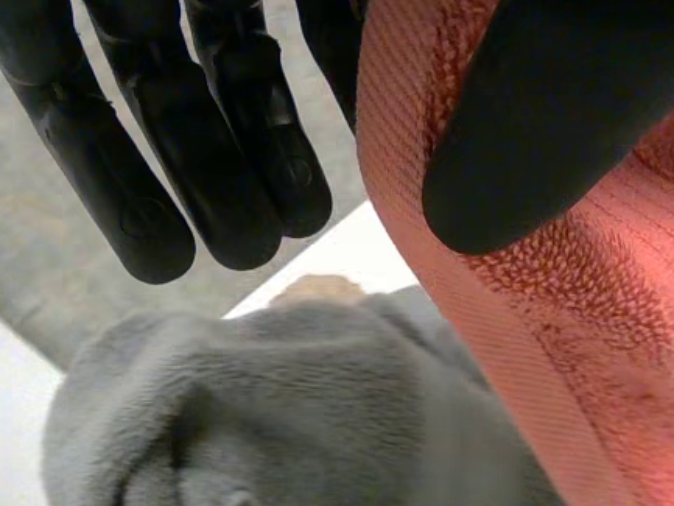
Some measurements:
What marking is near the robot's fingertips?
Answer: Faint circular outlines
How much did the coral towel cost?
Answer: I can't tell its price from the photo.
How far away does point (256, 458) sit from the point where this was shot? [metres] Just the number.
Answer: 0.24
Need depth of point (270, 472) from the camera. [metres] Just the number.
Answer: 0.24
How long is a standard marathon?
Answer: A standard marathon is about 42.2 kilometers long.
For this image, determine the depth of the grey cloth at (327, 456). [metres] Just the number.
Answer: 0.24
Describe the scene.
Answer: A black robotic hand is at the top of the view, with its thumb against a coral-colored towel on the right. Below it is a bunched grey cloth near a white surface. A mottled grey floor shows in the background.
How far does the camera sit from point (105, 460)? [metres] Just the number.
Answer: 0.22
